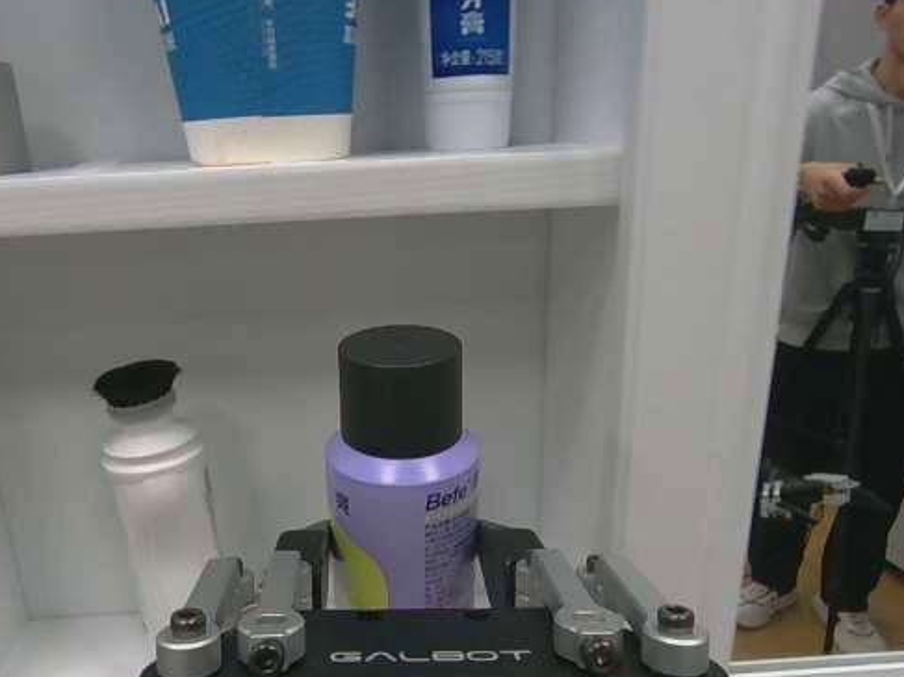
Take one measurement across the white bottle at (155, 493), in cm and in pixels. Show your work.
Real span ≈ 3.8 cm
Edges: (113, 505), (208, 478)
Apparent span = √((208 − 113)² + (505 − 478)²) = 99 px
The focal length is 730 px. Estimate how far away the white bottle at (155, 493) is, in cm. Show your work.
Depth = focal length × real span ÷ apparent span = 730 × 3.8 ÷ 99 = 28.0 cm
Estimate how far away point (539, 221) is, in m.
0.32
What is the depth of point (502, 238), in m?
0.32
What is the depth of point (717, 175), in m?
0.21
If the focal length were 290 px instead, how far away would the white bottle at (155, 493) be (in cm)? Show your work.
Depth = focal length × real span ÷ apparent span = 290 × 3.8 ÷ 99 = 11.1 cm
